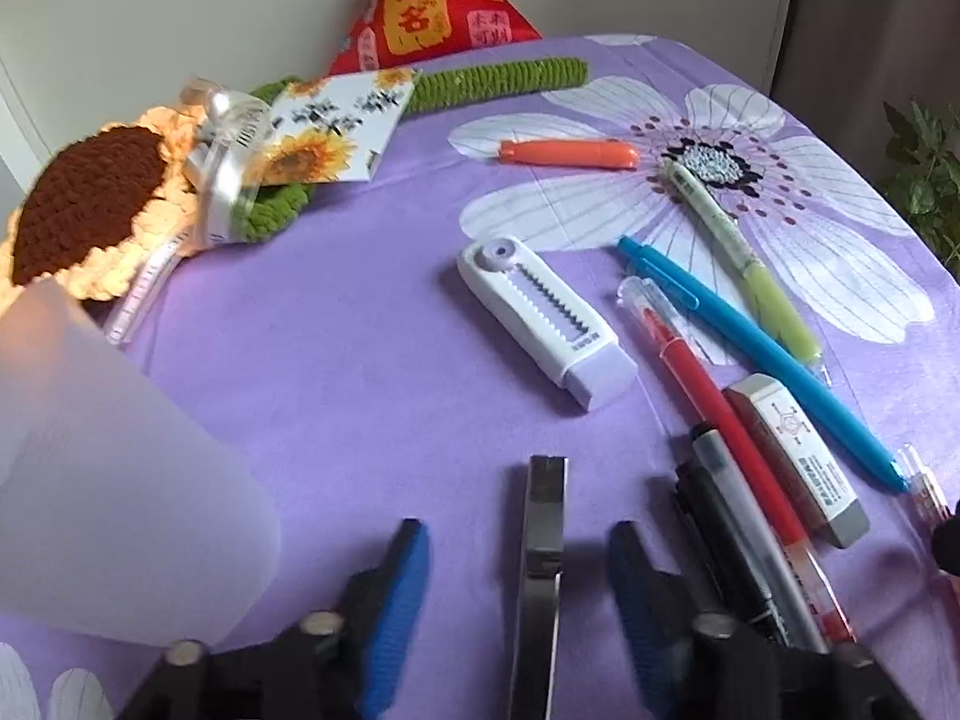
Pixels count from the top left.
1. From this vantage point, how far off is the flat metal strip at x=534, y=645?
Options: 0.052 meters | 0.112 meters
0.112 meters
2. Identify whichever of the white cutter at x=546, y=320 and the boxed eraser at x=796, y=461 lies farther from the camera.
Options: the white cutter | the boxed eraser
the white cutter
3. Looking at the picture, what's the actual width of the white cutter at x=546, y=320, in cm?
2.6 centimeters
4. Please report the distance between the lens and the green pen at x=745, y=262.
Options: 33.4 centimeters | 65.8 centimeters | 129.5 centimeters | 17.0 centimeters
17.0 centimeters
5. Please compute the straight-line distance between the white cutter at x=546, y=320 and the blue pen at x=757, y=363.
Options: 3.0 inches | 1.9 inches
3.0 inches
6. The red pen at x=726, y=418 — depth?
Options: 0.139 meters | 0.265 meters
0.139 meters
